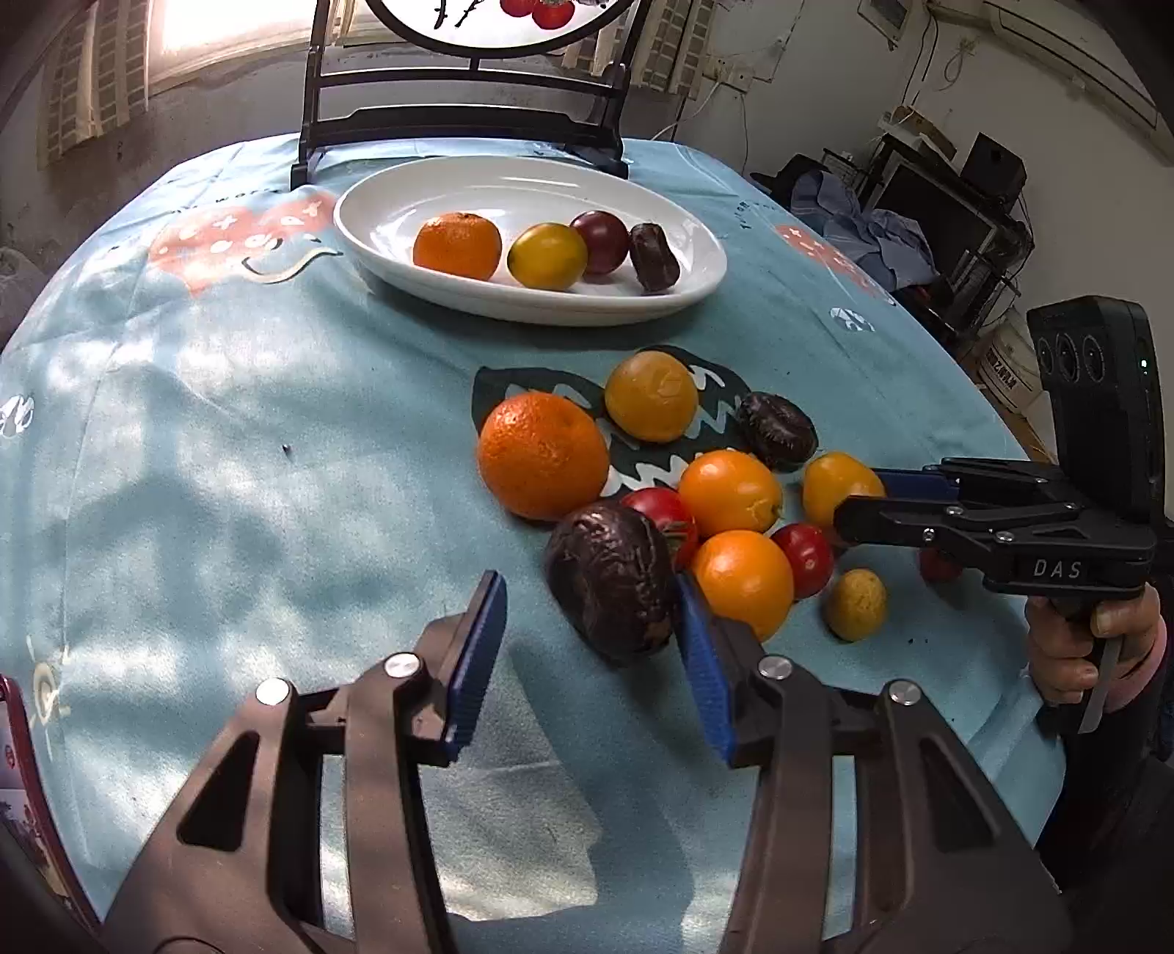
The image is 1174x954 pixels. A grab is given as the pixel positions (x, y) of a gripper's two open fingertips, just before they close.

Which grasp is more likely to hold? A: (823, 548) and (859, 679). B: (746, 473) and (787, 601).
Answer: A

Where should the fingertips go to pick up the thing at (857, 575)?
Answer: [[821, 558], [869, 665]]

